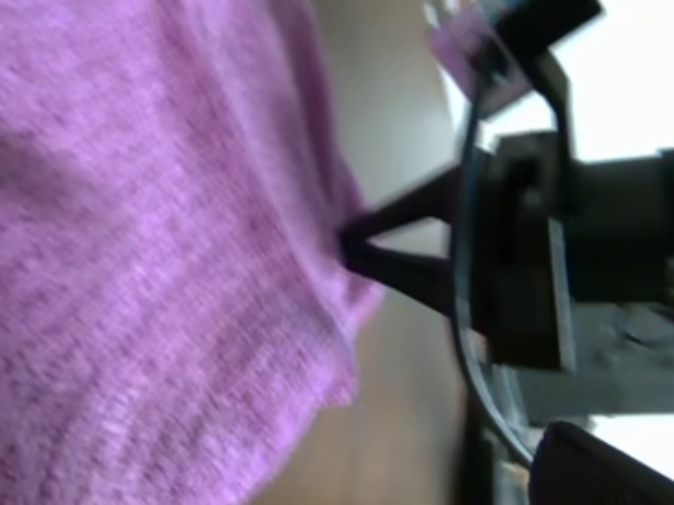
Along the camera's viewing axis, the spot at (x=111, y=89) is 0.144 metres out.
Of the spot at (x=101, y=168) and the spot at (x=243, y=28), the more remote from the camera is the spot at (x=243, y=28).
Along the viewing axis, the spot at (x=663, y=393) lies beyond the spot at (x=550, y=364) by 3.027 metres.
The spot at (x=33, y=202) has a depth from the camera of 0.113 metres.
